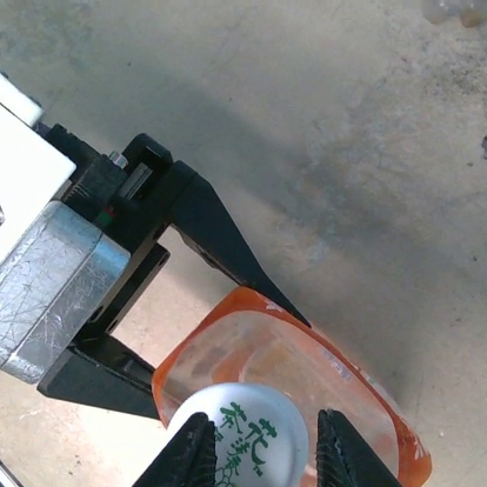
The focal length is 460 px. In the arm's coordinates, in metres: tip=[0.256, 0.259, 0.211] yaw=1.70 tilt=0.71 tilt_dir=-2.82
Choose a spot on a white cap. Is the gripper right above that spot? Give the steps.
White cap: at (262, 434)
Spot straight below the gripper: (278, 429)
Error right in the picture ≈ -0.004 m
Error up in the picture ≈ -0.001 m
Picture right, in the arm's axes = (cos(yaw), sin(yaw)) = (cos(1.70), sin(1.70)) = (-0.129, 0.992)
Picture up, in the arm's axes = (-sin(yaw), cos(yaw)) = (-0.992, -0.129)
Move = error right × picture right + error up × picture up = -0.004 × (-0.129, 0.992) + (-0.001) × (-0.992, -0.129) = (0.002, -0.004) m
New position = tip + move = (0.256, 0.259) + (0.002, -0.004) = (0.258, 0.255) m
Length of the move = √(0.002² + (-0.004)²) = 0.004 m
Lined up (within 0.02 m)? 0.004 < 0.02, so yes
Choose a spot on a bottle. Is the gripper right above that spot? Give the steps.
Bottle: at (249, 340)
Spot straight below the gripper: (278, 429)
Error right in the picture ≈ -0.020 m
Error up in the picture ≈ 0.027 m
Picture right, in the arm's axes = (cos(yaw), sin(yaw)) = (cos(1.70), sin(1.70)) = (-0.129, 0.992)
Picture up, in the arm's axes = (-sin(yaw), cos(yaw)) = (-0.992, -0.129)
Move = error right × picture right + error up × picture up = -0.020 × (-0.129, 0.992) + 0.027 × (-0.992, -0.129) = (-0.024, -0.023) m
New position = tip + move = (0.256, 0.259) + (-0.024, -0.023) = (0.232, 0.236) m
Length of the move = √((-0.024)² + (-0.023)²) = 0.033 m
Lined up (within 0.02 m)? 0.033 ≥ 0.02, so no
